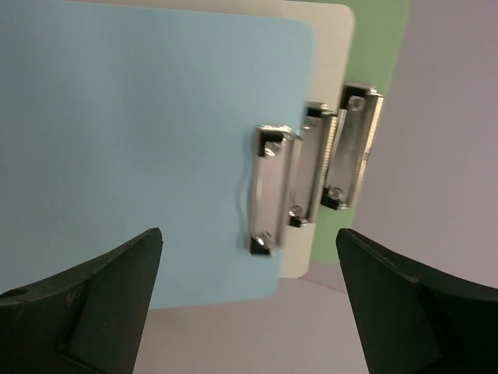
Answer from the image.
To remove the part of the green clipboard at (381, 19) from the shot by discarding one half, left or right, which half goes?
=> Right.
If the left and right halves of the photo were swapped, would the metal clip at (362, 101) end up in the left half?
=> Yes.
Pushing the green clipboard at (381, 19) leftward: does that bring it nearer the image centre?
=> Yes.
Are both of these false from the camera's view: 'the metal clip is right of the gripper' and 'the gripper is left of the metal clip'?
=> No.
